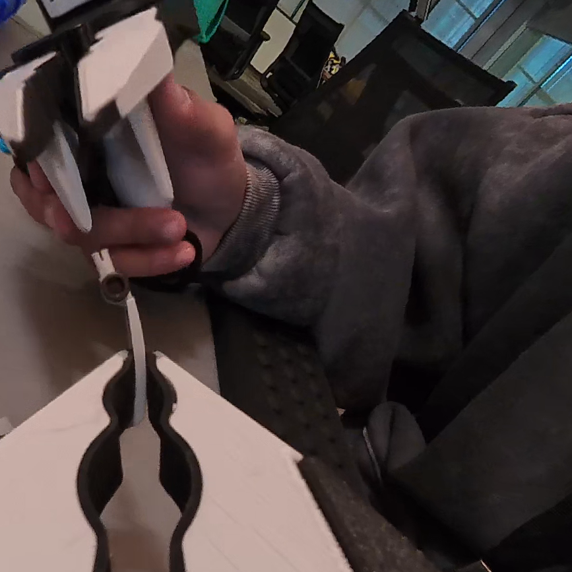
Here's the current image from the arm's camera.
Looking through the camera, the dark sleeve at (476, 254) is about 0.426 m away.
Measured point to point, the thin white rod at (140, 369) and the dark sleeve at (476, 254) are 0.341 m apart.
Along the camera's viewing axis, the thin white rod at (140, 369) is 0.126 m out.
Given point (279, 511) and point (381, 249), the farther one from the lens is point (381, 249).
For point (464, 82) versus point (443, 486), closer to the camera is point (443, 486).
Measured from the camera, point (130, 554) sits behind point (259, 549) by 0.122 m.
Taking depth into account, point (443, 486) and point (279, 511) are 0.310 m apart.
